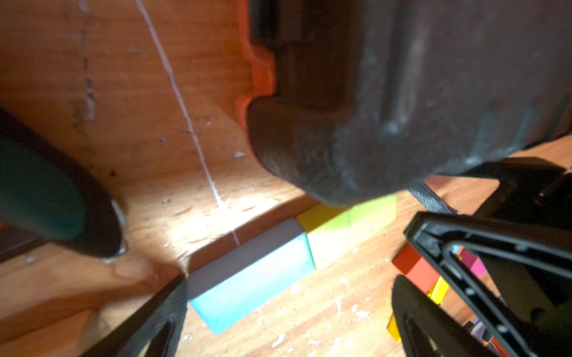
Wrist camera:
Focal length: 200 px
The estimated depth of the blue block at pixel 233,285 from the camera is 9.0 cm.
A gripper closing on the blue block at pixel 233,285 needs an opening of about 3.1 cm.
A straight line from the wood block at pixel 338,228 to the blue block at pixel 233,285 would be 5.8 cm long.
